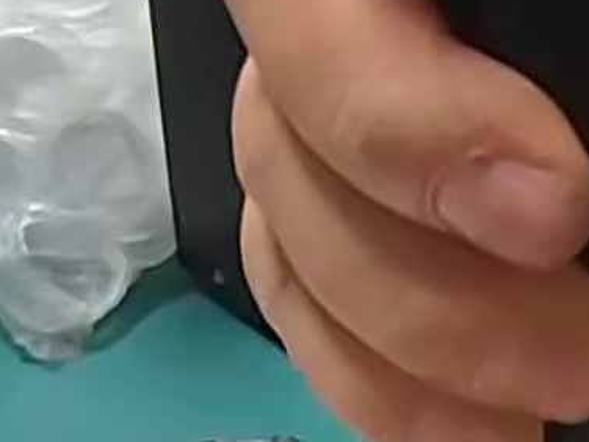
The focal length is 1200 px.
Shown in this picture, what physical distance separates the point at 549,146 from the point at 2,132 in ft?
1.044

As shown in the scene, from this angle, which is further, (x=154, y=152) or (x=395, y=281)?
(x=154, y=152)

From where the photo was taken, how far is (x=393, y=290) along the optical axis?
12.7 cm

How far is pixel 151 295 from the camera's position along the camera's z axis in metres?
0.431

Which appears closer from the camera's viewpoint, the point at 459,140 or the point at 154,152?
the point at 459,140

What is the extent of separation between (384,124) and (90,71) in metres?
0.304

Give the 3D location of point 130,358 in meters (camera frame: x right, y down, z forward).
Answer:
(-0.058, 0.048, 0.422)

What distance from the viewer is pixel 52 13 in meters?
0.401

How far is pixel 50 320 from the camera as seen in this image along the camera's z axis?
1.361 feet

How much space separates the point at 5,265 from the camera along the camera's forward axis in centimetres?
40.7

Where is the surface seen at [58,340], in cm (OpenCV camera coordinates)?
(-8.2, 4.2, 41.7)

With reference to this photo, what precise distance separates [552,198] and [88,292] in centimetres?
31.8

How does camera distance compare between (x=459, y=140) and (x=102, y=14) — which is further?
(x=102, y=14)

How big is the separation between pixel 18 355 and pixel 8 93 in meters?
0.091

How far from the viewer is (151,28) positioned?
0.414 metres

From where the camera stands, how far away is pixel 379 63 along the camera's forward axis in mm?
116

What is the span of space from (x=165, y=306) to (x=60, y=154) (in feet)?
0.217

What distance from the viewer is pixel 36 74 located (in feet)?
1.320

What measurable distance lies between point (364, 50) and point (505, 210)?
2.1 cm

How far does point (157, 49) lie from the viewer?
0.421m

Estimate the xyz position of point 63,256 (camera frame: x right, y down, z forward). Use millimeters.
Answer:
(-81, 12, 417)
